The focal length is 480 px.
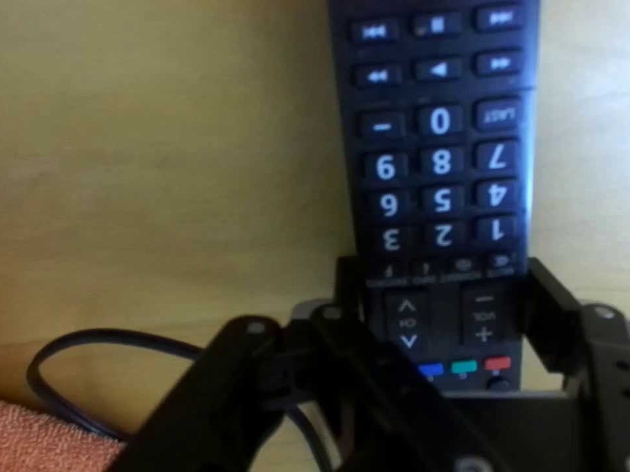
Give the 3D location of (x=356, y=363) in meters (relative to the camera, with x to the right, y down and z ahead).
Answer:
(0.008, 0.025, 0.095)

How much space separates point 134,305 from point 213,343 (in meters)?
0.094

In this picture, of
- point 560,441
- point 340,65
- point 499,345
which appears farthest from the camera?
point 499,345

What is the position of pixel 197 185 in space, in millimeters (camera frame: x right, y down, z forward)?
(-40, -17, 170)

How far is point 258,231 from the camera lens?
17.7 cm

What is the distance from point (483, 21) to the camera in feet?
0.381

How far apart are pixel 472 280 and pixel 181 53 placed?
0.371 ft

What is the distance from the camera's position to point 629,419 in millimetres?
75

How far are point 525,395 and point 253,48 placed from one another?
122 millimetres

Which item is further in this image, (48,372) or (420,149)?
(48,372)

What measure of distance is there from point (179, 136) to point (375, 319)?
8.8 centimetres

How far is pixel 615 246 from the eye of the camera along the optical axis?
0.173 meters

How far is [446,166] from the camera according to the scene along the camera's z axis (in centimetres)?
13.0

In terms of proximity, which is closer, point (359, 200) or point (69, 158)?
point (359, 200)

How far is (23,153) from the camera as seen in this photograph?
0.168 metres

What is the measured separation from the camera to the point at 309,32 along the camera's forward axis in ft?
0.484

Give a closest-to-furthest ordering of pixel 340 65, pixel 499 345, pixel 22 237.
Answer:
pixel 340 65, pixel 499 345, pixel 22 237

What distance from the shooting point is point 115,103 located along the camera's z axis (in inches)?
6.28

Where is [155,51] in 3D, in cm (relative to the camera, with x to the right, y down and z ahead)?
(-4.9, -5.7, 15.2)

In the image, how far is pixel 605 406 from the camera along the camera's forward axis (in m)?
0.079

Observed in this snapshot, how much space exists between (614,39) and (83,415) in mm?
238

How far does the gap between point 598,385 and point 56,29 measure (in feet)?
0.560

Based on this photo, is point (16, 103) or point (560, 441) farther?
point (16, 103)
